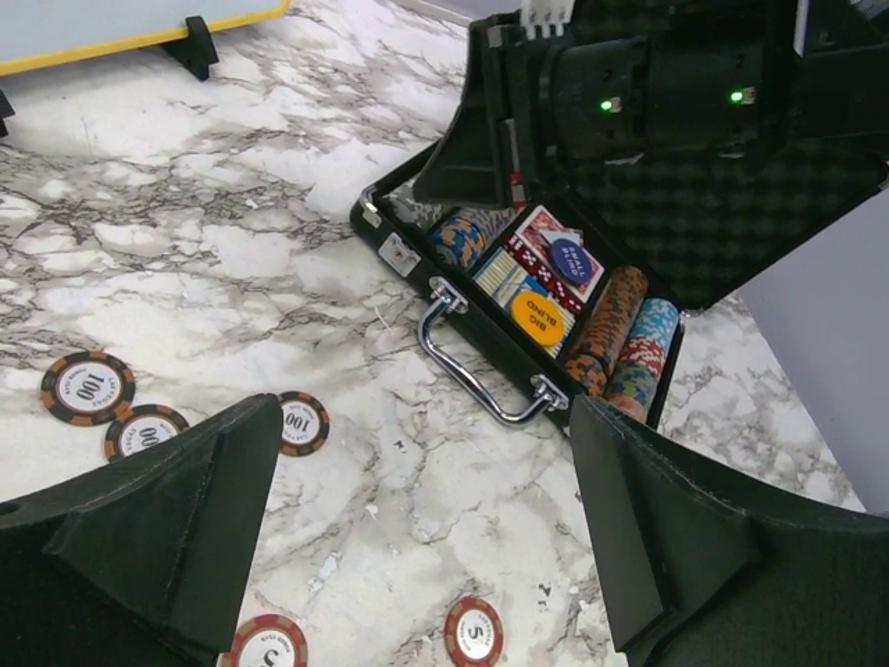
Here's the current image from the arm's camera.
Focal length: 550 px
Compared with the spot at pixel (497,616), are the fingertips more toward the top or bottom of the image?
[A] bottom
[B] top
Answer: B
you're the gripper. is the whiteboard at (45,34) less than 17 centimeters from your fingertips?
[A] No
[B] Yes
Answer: A
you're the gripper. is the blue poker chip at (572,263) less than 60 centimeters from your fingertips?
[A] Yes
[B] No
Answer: A
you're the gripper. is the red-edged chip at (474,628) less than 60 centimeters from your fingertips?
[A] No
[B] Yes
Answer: B
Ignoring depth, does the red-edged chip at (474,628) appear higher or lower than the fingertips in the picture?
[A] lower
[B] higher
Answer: A
